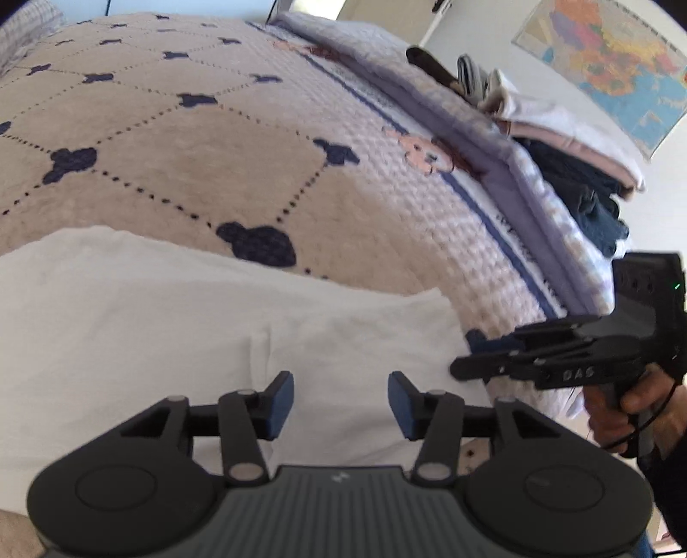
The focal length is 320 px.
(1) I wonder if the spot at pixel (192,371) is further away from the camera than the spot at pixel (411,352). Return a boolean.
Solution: False
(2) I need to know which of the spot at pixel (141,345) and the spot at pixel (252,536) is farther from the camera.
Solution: The spot at pixel (141,345)
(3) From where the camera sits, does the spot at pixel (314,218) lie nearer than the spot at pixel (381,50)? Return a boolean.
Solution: True
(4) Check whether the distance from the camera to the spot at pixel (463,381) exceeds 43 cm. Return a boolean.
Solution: False
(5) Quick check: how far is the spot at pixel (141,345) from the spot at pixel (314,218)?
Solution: 19.1 cm
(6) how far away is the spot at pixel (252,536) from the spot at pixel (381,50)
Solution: 97.5 cm
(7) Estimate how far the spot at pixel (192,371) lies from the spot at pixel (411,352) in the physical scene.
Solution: 15.5 cm
